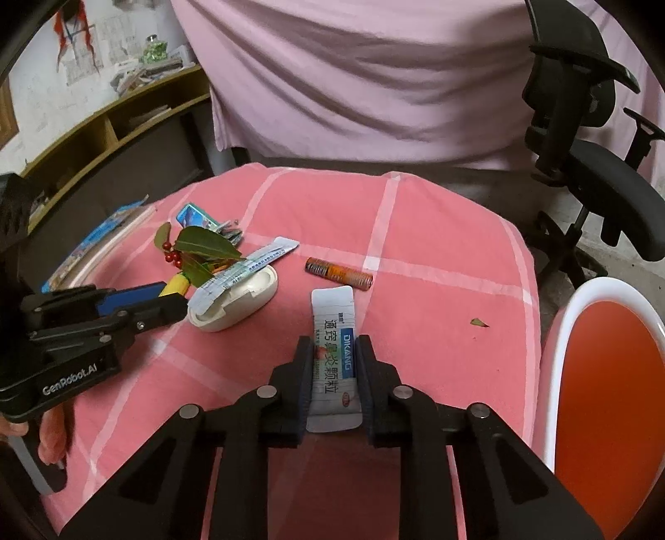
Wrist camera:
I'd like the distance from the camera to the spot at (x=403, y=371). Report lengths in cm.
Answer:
Approx. 10.8 cm
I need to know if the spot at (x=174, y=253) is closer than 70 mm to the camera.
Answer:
No
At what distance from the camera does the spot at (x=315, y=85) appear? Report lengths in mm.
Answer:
Approx. 670 mm
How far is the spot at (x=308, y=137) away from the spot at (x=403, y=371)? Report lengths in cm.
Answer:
Approx. 90.5 cm
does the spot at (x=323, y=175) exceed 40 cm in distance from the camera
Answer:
No
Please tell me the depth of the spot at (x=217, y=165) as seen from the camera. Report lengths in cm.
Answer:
Approx. 118.3 cm
